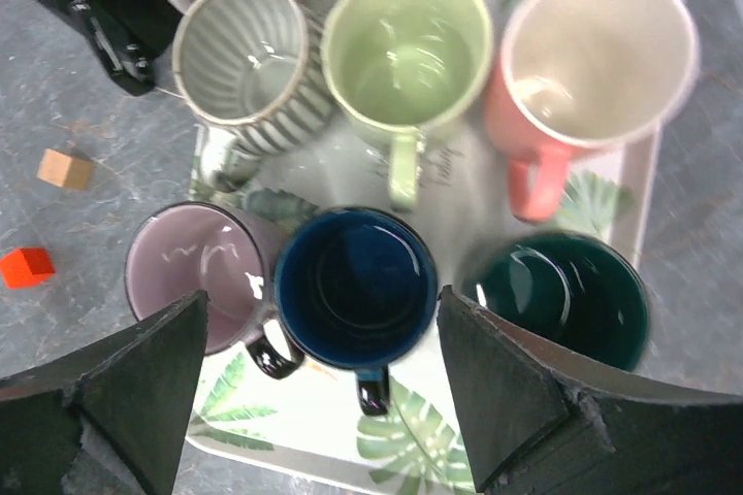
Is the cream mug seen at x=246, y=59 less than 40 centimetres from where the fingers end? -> Yes.
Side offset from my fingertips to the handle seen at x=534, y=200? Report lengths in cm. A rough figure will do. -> Right 10 centimetres.
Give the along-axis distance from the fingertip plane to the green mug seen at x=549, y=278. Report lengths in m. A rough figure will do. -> 0.08 metres.
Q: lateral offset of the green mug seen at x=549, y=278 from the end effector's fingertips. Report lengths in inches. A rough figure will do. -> Right 6 inches.
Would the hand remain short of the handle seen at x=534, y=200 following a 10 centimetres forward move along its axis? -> No.
